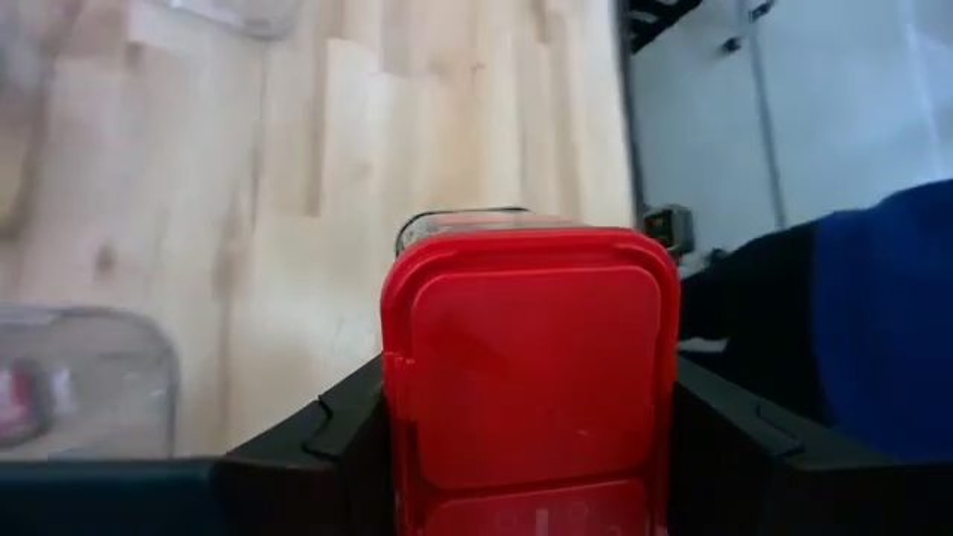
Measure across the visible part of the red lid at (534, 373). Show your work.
True span ≈ 4.6 cm
Edges: (381, 373), (676, 373)
Span in pixels = 676 − 381 = 295 px
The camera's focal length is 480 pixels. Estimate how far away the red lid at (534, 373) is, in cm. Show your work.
Depth = focal length × true span ÷ span in pixels = 480 × 4.6 ÷ 295 = 7.5 cm
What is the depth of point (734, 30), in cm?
227.4
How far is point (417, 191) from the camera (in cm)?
40.2
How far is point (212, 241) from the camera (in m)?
0.324
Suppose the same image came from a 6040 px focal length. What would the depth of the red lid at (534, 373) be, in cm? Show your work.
Depth = focal length × true span ÷ span in pixels = 6040 × 4.6 ÷ 295 = 94.2 cm
